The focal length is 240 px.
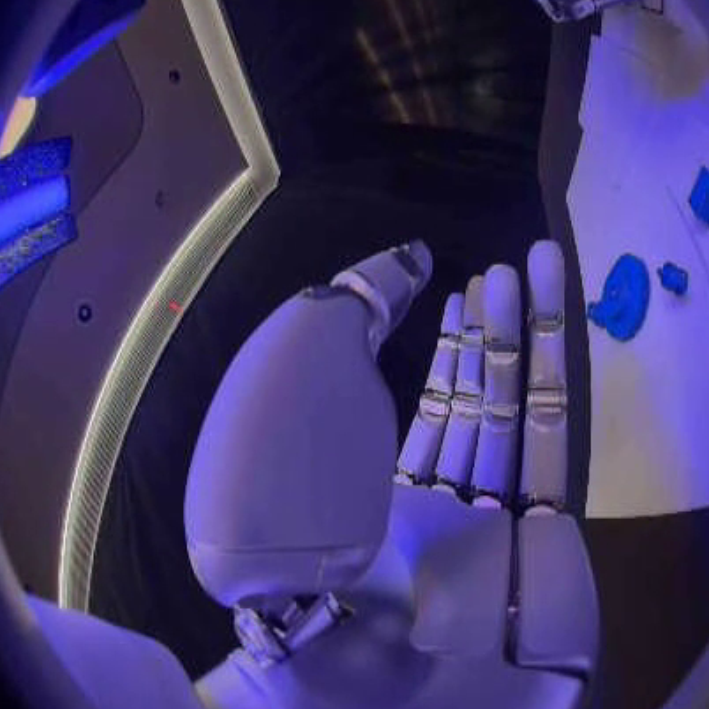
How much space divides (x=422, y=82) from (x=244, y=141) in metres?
0.979

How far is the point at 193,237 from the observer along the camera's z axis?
1044 mm

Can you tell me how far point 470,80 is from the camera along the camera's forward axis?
54.3cm

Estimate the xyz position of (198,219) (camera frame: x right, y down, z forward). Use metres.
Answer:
(-0.841, -0.553, 1.055)

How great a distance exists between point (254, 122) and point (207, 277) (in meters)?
0.750

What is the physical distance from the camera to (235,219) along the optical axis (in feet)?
3.744

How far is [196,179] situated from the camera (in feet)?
3.264

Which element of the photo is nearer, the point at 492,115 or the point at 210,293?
the point at 492,115

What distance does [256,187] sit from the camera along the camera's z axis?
1166 mm

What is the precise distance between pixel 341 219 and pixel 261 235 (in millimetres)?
427

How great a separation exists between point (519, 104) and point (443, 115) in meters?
0.284

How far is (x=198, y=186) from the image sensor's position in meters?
1.010

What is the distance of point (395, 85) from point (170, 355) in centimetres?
141.1

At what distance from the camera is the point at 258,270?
96.8 cm

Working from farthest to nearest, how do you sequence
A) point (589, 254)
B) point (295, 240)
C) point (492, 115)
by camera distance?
point (295, 240), point (492, 115), point (589, 254)

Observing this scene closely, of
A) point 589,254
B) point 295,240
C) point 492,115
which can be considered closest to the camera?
point 589,254

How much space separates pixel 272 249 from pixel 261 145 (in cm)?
62.7

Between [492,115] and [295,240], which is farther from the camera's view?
[295,240]

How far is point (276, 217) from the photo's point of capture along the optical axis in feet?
3.469

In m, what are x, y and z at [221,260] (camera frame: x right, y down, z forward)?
(-0.699, -0.381, 1.114)

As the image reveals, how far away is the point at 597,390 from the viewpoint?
0.164 metres

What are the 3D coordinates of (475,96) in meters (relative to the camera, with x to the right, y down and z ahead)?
(0.396, -0.721, 0.568)
